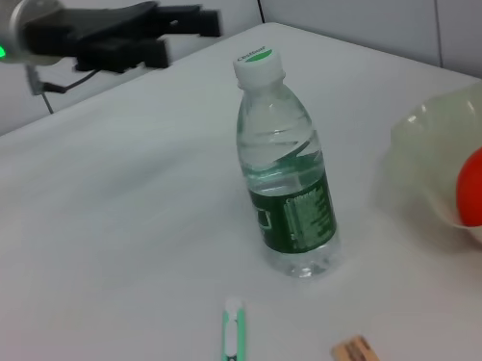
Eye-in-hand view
Between the bottle and the plate, the one closer to the camera is the bottle.
A grasp on the bottle requires a jaw opening of about 58 mm.
